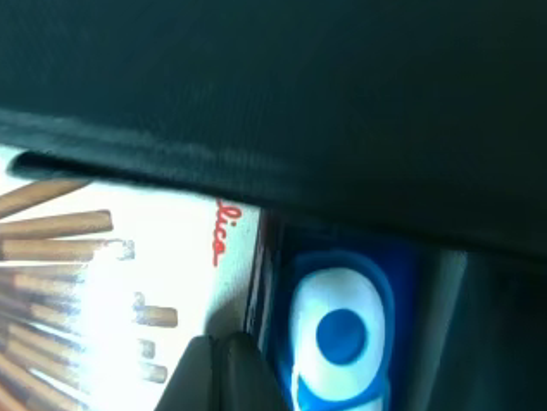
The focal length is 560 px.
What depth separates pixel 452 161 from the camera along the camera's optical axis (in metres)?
0.082

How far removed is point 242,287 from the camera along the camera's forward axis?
0.093 metres

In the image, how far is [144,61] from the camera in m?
0.071

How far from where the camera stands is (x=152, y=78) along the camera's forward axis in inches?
2.80

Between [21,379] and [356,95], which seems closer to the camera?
[356,95]

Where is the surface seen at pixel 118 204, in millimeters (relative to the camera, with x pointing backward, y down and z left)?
(-91, 0, 26)

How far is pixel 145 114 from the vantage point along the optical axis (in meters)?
0.071

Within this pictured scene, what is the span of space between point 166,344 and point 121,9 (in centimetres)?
5.6

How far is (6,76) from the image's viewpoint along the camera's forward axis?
0.070 metres

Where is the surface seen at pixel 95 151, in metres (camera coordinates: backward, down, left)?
(-0.073, -0.007, 0.024)

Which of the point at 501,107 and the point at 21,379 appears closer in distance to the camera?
the point at 501,107

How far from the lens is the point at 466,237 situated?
84 millimetres

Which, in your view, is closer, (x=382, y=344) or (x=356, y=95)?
(x=356, y=95)

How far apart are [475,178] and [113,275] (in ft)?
0.195

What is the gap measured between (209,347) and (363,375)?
0.101 feet

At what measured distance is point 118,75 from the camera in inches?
2.78

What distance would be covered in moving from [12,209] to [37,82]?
3.5 centimetres

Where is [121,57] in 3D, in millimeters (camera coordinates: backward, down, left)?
(-71, -19, 20)

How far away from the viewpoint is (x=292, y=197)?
77 millimetres

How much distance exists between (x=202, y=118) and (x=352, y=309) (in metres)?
0.046

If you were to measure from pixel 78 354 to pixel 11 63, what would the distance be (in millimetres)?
55
